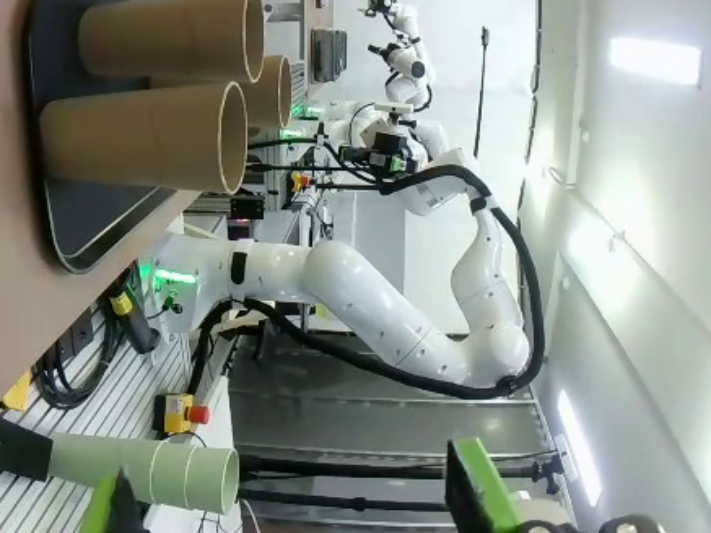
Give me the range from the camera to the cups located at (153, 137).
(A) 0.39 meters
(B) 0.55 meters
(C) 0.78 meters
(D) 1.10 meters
(A) 0.39 meters
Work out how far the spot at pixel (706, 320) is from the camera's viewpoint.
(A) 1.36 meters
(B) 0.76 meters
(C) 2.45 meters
(C) 2.45 meters
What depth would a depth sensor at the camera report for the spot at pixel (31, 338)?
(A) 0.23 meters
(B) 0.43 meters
(B) 0.43 meters
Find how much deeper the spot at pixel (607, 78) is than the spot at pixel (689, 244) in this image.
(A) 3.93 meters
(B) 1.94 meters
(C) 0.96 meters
(C) 0.96 meters
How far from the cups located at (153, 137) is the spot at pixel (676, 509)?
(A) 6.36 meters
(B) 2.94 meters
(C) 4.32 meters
(B) 2.94 meters
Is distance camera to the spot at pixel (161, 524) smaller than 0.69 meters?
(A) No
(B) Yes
(A) No
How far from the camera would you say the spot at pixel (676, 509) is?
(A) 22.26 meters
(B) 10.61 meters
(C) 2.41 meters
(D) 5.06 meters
(C) 2.41 meters
